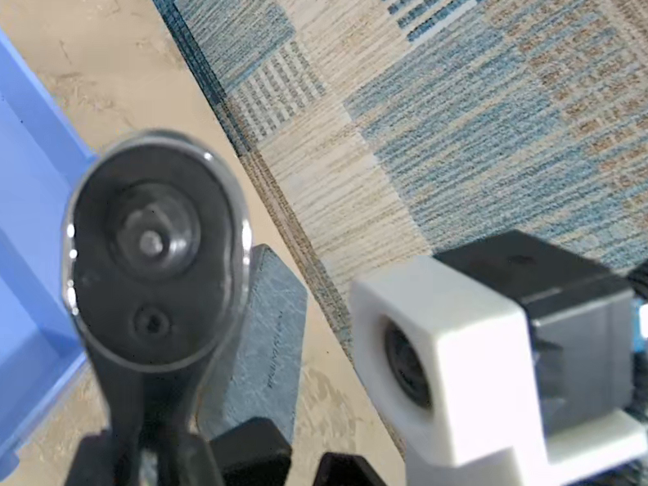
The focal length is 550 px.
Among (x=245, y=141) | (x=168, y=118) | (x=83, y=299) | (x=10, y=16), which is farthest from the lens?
(x=245, y=141)

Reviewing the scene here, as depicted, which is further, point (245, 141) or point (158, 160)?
point (245, 141)

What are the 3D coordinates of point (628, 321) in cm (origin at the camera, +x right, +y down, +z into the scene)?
(5.4, 1.2, 13.4)

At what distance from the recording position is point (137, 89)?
483 mm

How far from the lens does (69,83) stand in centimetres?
41.6

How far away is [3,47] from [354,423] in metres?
0.438

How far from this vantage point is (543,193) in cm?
54.4

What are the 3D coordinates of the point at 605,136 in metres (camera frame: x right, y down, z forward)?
(0.204, -0.084, 0.514)

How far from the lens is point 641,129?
50.4 centimetres

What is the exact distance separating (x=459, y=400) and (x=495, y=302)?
0.75 inches

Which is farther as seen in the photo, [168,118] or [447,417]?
[168,118]

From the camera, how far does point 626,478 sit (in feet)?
0.492

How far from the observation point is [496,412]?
0.127 meters

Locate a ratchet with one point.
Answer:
[155, 249]

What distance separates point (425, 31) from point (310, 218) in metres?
0.214

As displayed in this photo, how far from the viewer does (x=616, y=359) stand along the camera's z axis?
0.136 m

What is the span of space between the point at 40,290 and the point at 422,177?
17.04 inches

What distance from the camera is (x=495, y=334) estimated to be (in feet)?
0.400
